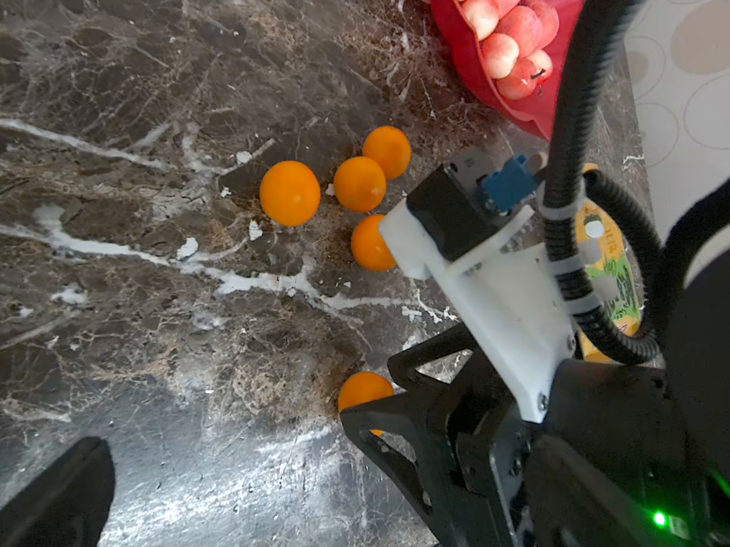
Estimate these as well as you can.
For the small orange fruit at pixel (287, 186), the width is 3.2 centimeters.
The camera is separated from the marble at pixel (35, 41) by 18.7 centimeters.
